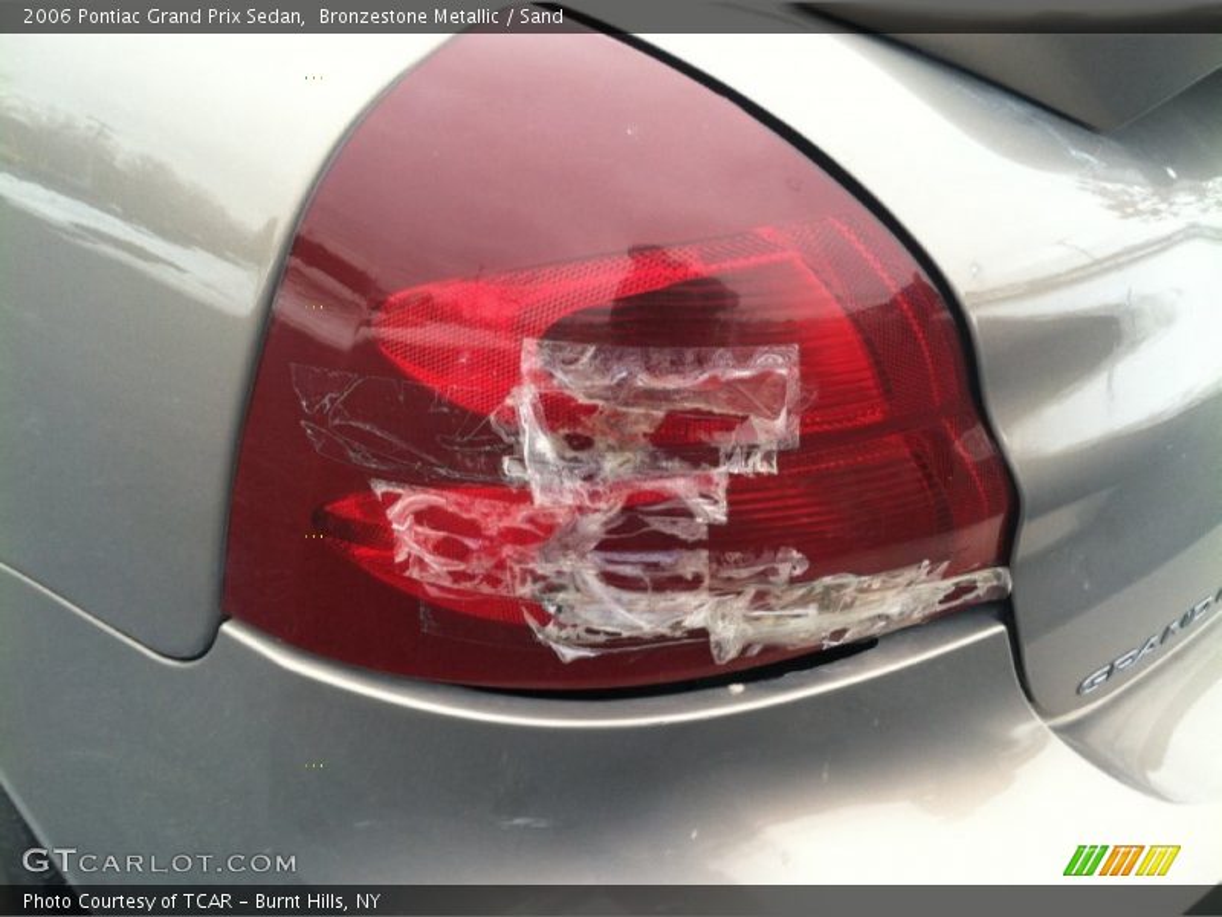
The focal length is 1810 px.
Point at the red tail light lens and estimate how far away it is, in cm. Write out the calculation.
Pixel: (598, 395)
Opposite edges: (268, 340), (995, 450)
Span in pixels = √((995 - 268)² + (450 - 340)²) = 735 px
Real span ≈ 38.0 cm
Distance = focal length × real span / span in pixels = 1810 × 38.0 / 735 = 93.6 cm
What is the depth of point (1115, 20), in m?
1.016
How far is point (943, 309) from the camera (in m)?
0.935
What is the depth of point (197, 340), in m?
0.964
